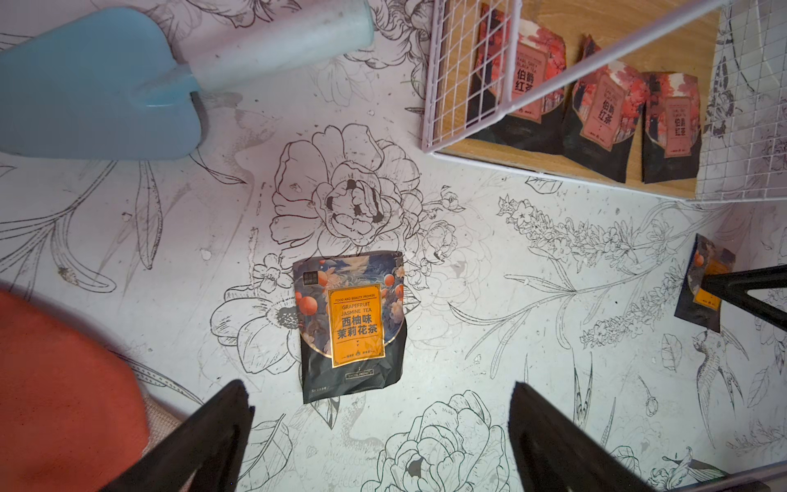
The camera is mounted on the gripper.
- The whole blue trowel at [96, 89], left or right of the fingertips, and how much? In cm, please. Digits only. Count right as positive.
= -14.8
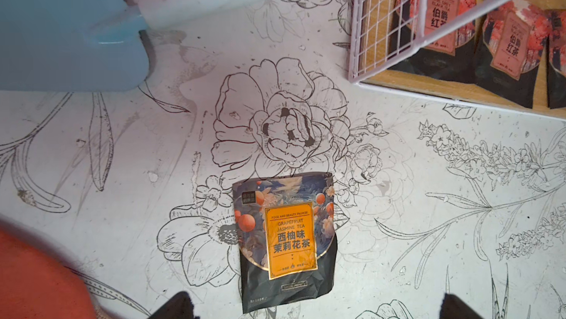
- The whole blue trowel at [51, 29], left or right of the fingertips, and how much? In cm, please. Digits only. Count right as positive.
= -15.4
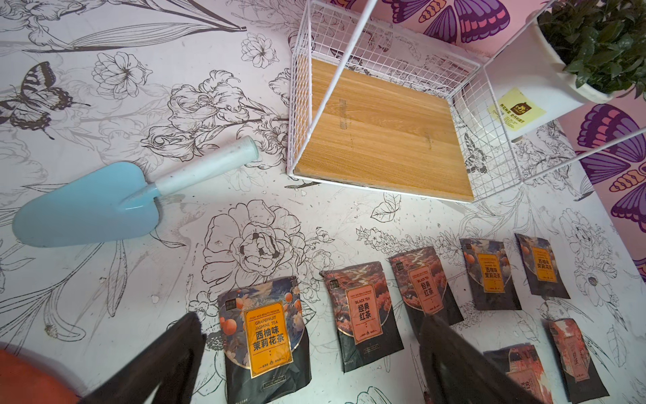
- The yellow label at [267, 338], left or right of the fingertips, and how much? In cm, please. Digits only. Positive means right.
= -4.0
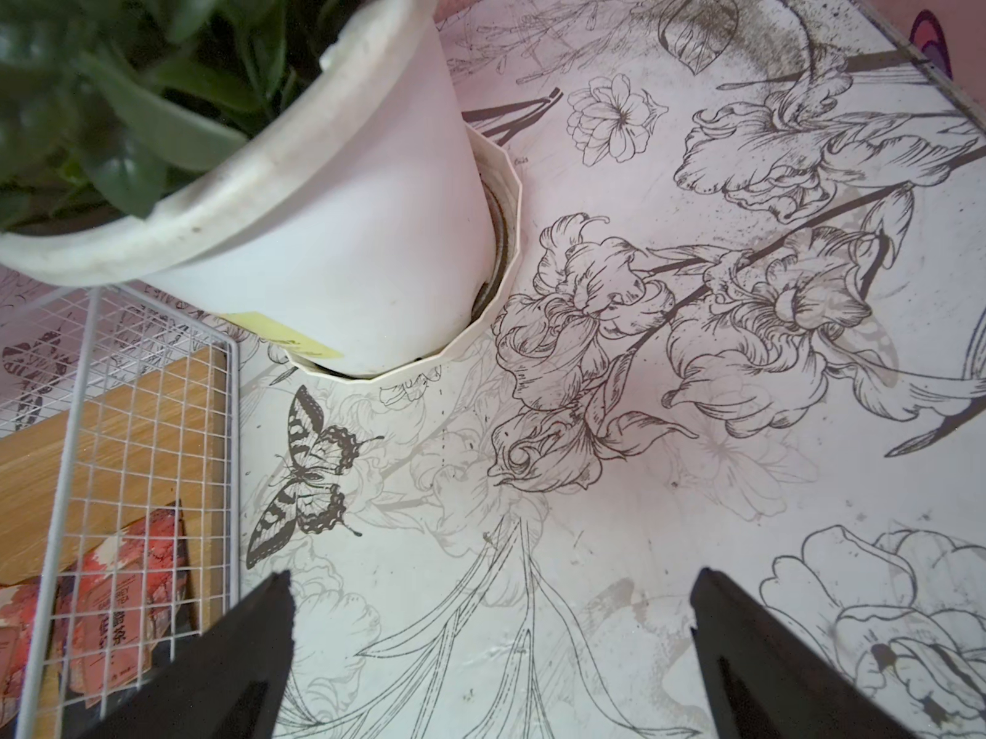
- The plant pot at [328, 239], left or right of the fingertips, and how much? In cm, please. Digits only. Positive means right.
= -5.1
